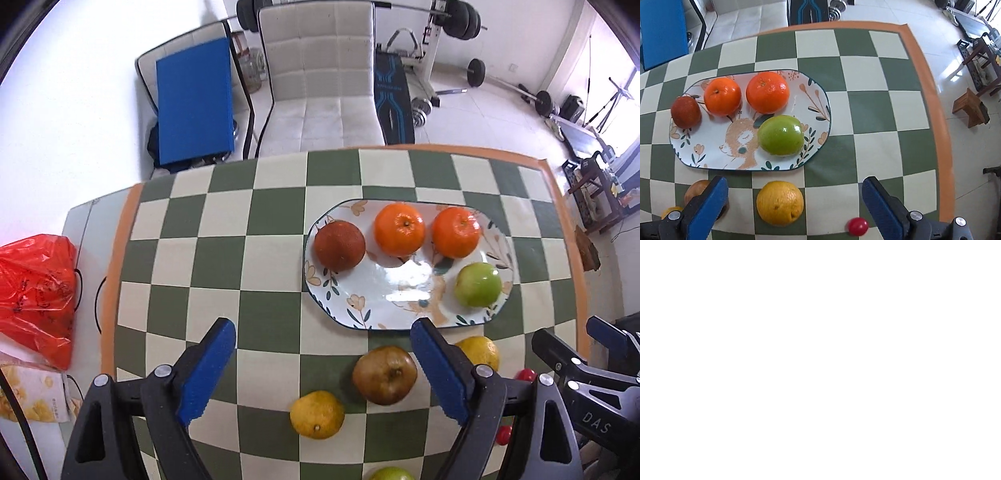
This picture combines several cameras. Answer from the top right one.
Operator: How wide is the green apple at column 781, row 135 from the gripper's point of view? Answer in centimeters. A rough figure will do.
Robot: It measures about 6cm.
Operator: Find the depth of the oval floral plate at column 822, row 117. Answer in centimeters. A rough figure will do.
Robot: 26cm or so.
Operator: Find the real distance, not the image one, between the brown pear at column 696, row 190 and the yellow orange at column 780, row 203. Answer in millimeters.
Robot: Roughly 121mm.
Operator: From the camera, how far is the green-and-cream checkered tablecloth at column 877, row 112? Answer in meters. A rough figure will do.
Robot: It's roughly 0.28m from the lens.
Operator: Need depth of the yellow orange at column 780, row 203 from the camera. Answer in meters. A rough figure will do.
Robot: That's 0.20m.
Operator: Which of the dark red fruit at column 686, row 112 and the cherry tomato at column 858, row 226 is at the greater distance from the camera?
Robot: The dark red fruit is the farther one.
